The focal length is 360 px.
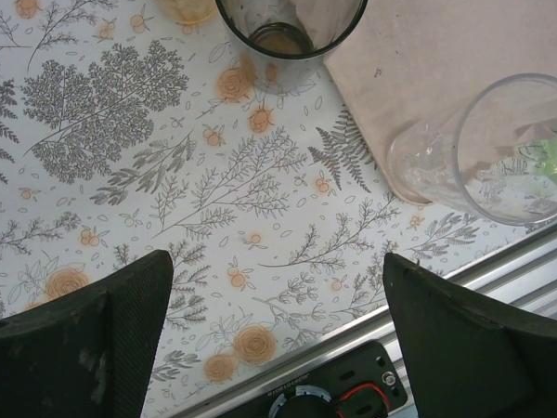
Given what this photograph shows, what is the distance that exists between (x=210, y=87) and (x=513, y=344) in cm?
30.7

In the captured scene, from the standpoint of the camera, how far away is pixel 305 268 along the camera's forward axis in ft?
1.129

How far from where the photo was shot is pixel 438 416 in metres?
0.097

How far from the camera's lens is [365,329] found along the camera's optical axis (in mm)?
353

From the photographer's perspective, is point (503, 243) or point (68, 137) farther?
point (503, 243)

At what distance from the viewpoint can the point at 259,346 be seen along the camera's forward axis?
1.142ft

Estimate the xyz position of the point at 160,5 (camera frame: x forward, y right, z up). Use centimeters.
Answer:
(31.5, -10.3, 17.8)

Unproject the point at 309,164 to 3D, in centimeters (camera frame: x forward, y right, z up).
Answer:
(33.5, 2.8, 4.0)

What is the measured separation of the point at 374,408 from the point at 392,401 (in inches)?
0.72

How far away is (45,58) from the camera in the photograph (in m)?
0.313

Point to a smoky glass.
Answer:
[291, 36]

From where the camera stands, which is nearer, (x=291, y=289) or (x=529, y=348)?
(x=529, y=348)

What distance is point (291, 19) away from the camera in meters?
0.318

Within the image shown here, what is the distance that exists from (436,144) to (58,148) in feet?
1.015

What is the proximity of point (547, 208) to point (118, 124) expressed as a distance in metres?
0.324

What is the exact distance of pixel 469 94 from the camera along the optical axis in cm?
33.6

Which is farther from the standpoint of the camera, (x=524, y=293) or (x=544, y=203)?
(x=524, y=293)

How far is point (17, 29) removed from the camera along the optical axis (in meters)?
0.309

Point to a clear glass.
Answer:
(481, 152)
